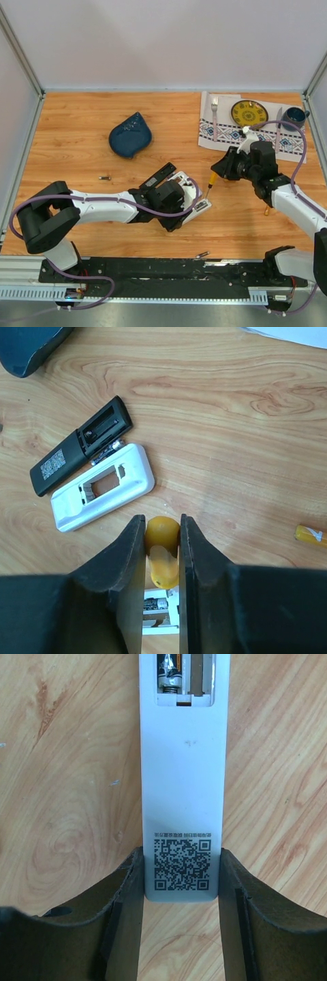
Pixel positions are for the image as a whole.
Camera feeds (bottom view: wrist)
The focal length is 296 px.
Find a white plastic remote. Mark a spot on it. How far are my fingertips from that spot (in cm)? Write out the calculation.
Where the fingertips would meet: at (183, 855), depth ≈ 14.9 cm
White plastic remote: at (183, 776), depth ≈ 12.3 cm
Ahead = object depth - fingertip depth = 12.3 - 14.9 = -2.6 cm
Right of the fingertips ≈ 0.0 cm
Down from the fingertips ≈ -3.6 cm
Straight-line distance = √(ahead² + right² + down²) = √((-2.6)² + 0.0² + (-3.6)²) = 4.4 cm
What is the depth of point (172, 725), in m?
0.118
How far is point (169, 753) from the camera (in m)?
0.120
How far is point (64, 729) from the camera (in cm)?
13.3
